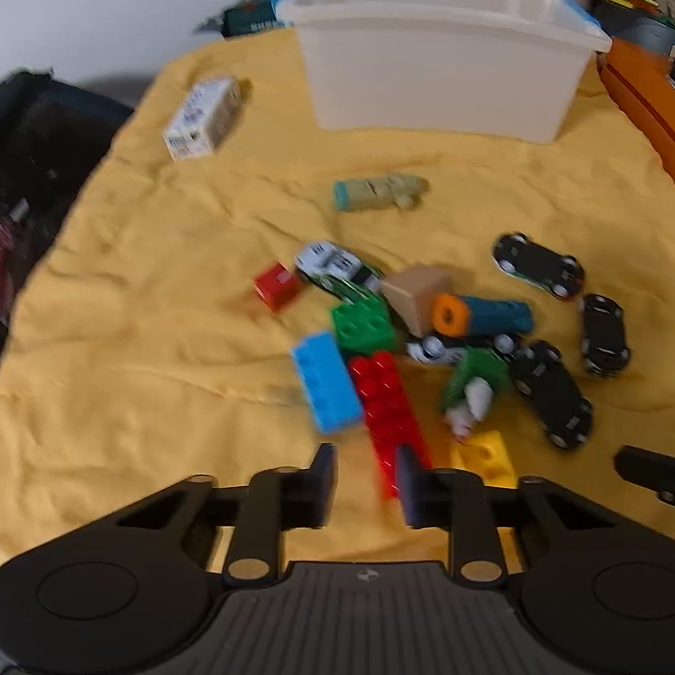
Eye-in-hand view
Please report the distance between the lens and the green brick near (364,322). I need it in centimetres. 21.1 centimetres
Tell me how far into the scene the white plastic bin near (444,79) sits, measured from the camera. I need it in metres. 0.259 metres
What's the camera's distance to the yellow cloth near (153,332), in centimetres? 22.7 centimetres
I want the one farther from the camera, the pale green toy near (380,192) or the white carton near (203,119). The white carton
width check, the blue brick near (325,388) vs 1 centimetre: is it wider Yep
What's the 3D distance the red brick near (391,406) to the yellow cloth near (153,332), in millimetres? 158 millimetres
